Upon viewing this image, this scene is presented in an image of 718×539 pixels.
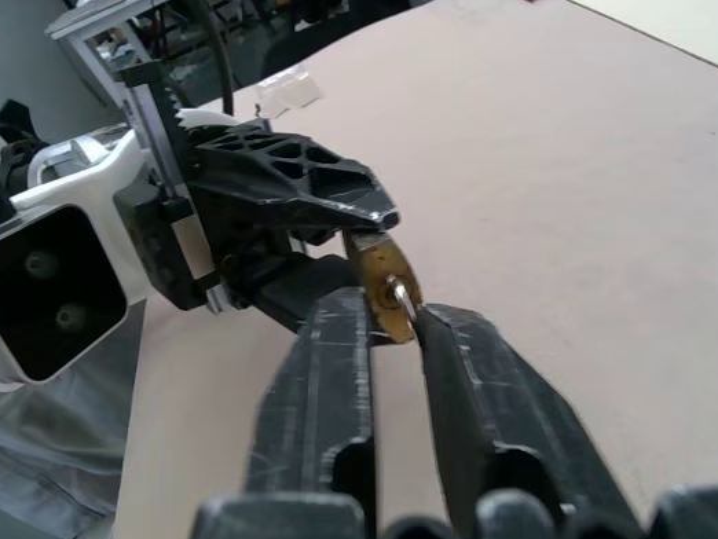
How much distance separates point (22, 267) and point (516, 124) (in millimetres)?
303

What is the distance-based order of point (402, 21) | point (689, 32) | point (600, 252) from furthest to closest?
point (402, 21), point (689, 32), point (600, 252)

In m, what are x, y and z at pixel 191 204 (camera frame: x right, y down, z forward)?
(-0.050, -0.020, 0.163)

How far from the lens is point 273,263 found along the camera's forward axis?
180 mm

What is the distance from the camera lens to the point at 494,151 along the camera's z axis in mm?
345

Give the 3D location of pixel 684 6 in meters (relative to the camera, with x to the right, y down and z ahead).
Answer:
(0.232, -0.188, 0.386)

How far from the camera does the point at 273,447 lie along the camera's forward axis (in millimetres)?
62

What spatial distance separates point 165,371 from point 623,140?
0.298m

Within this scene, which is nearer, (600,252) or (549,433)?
(549,433)

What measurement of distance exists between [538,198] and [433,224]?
5.9 cm

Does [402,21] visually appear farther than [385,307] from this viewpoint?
Yes

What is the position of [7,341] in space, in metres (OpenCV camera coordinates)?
(-0.097, 0.020, 0.147)

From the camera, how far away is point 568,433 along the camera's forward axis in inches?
2.59

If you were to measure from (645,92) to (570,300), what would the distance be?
0.171 m

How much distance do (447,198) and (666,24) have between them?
8.35 inches

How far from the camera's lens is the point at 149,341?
35.0 centimetres

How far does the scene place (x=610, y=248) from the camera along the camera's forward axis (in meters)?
0.256

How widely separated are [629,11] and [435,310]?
42.3 cm

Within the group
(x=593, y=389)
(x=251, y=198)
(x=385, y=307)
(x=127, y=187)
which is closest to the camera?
(x=385, y=307)

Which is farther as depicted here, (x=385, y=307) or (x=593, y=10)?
(x=593, y=10)

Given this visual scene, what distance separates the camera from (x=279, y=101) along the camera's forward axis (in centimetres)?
53.8

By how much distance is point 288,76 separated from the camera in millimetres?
573

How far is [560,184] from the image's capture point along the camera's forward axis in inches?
11.81
